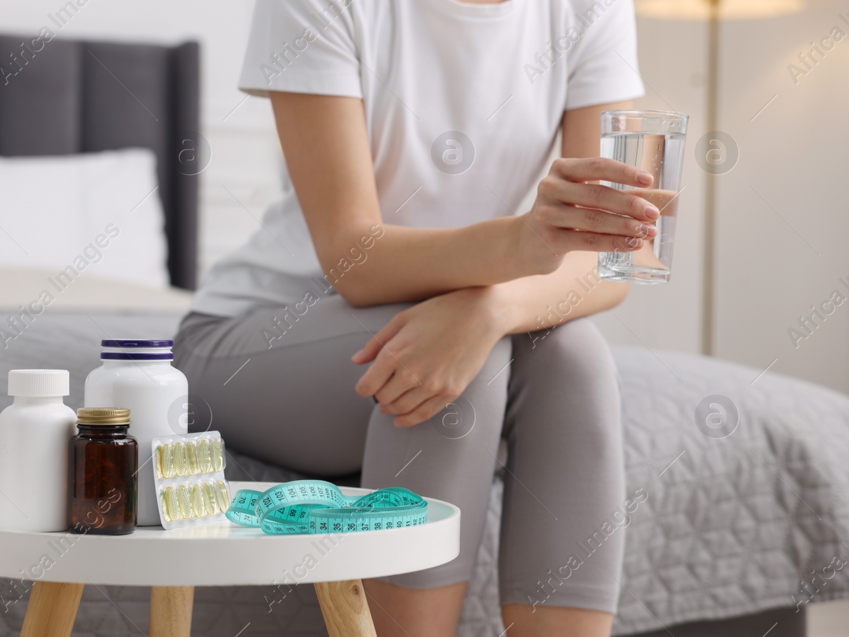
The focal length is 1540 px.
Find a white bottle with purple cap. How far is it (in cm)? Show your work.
Location: (145, 399)
Endpoints: (132, 339), (159, 522)
Span in pixels = √((159 − 132)² + (522 − 339)²) = 185 px
Actual span ≈ 13.3 cm
Depth = focal length × actual span / span in pixels = 1540 × 13.3 / 185 = 110.7 cm
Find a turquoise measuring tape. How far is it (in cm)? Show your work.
Location: (324, 508)
Endpoints: (227, 510), (427, 508)
Span in pixels = √((427 − 227)² + (510 − 508)²) = 200 px
Actual span ≈ 14.2 cm
Depth = focal length × actual span / span in pixels = 1540 × 14.2 / 200 = 109.3 cm
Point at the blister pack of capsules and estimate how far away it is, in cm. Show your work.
Location: (190, 479)
Endpoints: (189, 434), (191, 524)
Span in pixels = √((191 − 189)² + (524 − 434)²) = 90 px
Actual span ≈ 6.5 cm
Depth = focal length × actual span / span in pixels = 1540 × 6.5 / 90 = 111.2 cm
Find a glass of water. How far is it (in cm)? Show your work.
Location: (664, 167)
Endpoints: (643, 281), (648, 112)
Span in pixels = √((648 − 643)² + (281 − 112)²) = 169 px
Actual span ≈ 13.0 cm
Depth = focal length × actual span / span in pixels = 1540 × 13.0 / 169 = 118.5 cm
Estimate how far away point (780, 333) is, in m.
3.13
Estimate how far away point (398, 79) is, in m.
1.56
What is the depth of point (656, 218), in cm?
117.8
